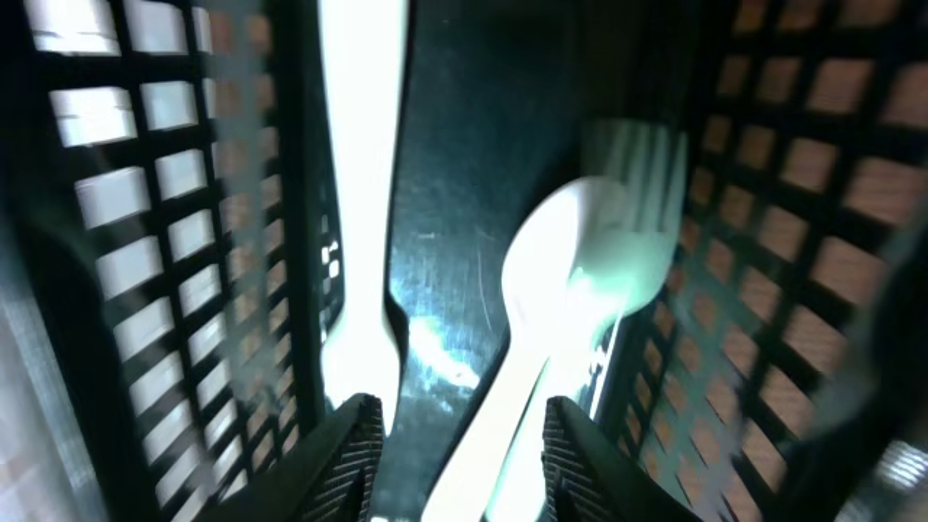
Q: If the fork at x=647, y=152 slid a bit rightward in the camera's view, would the room between it and the gripper become larger or smaller?
A: larger
Q: Gripper's trailing side when heading for the fork at x=647, y=152, camera view: right or left?
A: left
